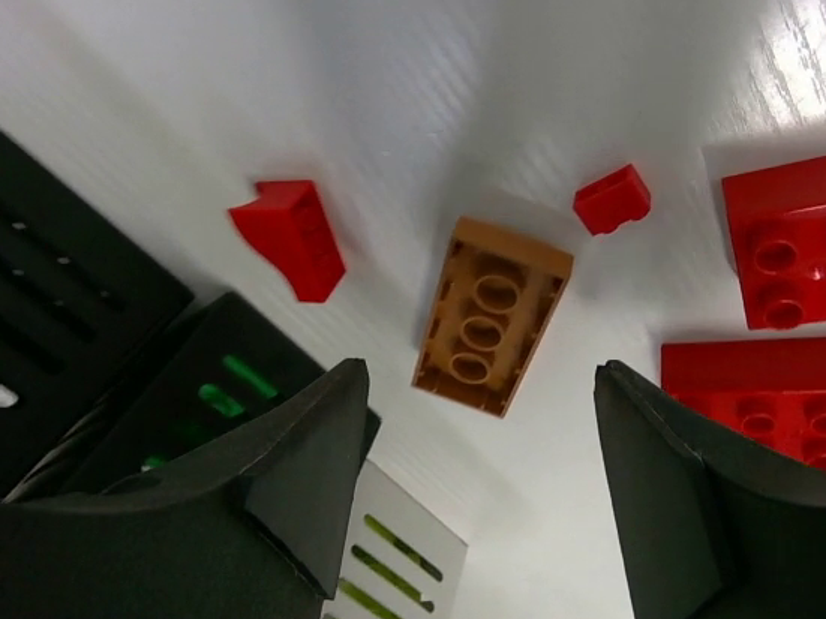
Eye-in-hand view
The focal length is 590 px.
> In image coordinates where x increases rightward, what sign, positive or negative, does the horizontal displacement from the long block at (x=798, y=382) to the wedge have?
negative
> If someone assumed the small cube at (x=613, y=200) was exactly as large as the square block at (x=813, y=234), would they underestimate or overestimate the size of the small cube at (x=613, y=200)?
overestimate
> For someone standing across from the camera and looking straight back at it, is the long block at (x=798, y=382) to the left or right of the wedge?
left
> Is it untrue that the square block at (x=813, y=234) is not right of the small cube at (x=613, y=200)?
yes
> Shooting from very close at one fixed distance, which of the square block at (x=813, y=234) or the small cube at (x=613, y=200) would need more photos stitched together to cover all of it?
the square block
> If the wrist camera were rolled a full turn about its viewing axis before the shot, which side of the orange-brown brick at (x=493, y=315) would the square block at (x=813, y=234) appear on, left or right?
right
